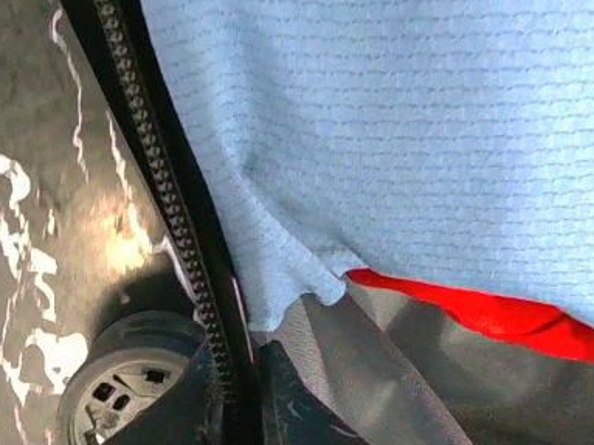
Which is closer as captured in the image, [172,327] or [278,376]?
[278,376]

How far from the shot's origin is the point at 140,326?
8.16 inches

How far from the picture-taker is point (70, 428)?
190mm

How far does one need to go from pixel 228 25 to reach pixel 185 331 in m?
0.13

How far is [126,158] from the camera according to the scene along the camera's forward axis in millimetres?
206

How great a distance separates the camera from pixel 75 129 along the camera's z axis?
201 mm

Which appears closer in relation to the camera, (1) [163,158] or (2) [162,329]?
(1) [163,158]

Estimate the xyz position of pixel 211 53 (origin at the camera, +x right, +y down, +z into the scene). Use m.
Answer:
(-0.014, -0.028, 0.102)

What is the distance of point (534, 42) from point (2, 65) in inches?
6.47

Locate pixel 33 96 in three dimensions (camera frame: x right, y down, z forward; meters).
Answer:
(-0.087, -0.041, 0.197)

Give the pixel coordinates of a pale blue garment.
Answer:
(424, 101)

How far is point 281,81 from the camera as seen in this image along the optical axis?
0.336ft

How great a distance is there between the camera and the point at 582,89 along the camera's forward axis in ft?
0.34

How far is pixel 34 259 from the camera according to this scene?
20.8 cm

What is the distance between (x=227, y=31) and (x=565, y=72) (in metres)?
0.06

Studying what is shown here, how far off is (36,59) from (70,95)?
1.5 cm

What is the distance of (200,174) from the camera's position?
0.361 feet

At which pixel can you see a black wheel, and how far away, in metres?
(121, 388), 0.192 metres

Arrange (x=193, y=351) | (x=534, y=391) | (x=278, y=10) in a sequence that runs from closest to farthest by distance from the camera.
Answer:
(x=278, y=10) → (x=193, y=351) → (x=534, y=391)

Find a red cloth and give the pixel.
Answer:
[501,315]
